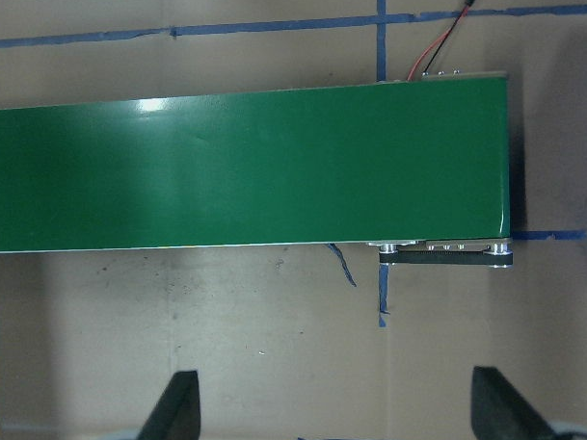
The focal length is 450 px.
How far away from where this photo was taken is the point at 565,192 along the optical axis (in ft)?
1.553

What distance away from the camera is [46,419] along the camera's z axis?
561mm

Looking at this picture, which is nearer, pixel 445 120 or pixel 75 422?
pixel 445 120

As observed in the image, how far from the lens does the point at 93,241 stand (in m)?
0.466

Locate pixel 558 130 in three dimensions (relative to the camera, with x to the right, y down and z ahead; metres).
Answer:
(0.282, -0.095, 0.471)

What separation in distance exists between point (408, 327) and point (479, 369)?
0.375m

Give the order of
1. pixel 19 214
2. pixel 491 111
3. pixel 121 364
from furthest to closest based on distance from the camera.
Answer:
pixel 121 364 → pixel 19 214 → pixel 491 111

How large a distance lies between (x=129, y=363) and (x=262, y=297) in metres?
0.183

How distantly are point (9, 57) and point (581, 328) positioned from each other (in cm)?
72.8

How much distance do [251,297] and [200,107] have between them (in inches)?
8.70

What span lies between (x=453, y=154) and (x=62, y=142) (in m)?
0.392

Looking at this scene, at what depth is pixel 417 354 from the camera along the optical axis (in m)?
0.502

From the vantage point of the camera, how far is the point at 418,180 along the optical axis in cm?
42.3

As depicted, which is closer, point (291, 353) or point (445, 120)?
point (445, 120)

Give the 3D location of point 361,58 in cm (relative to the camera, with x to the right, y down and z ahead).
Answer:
(7.5, -17.8, 49.0)

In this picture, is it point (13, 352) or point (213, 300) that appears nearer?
point (213, 300)

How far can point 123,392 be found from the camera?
54.7cm

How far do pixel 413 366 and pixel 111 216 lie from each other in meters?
0.365

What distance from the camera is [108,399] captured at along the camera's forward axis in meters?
0.549

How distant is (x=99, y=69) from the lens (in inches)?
20.77

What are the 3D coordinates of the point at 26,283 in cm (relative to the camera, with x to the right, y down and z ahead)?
(-32.8, 7.8, 55.5)

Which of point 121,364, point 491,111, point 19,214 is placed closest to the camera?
point 491,111

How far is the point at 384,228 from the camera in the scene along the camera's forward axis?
0.429 m
